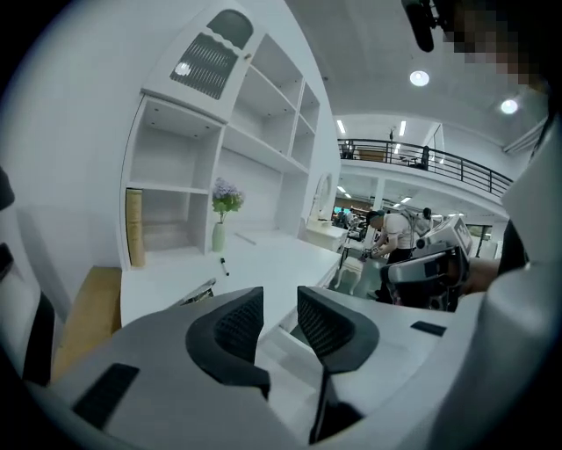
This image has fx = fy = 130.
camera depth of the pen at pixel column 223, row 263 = 47.2 centimetres
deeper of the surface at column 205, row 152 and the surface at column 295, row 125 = the surface at column 295, row 125
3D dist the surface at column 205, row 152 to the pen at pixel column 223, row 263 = 44.8 centimetres
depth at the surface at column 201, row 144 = 48.9 centimetres
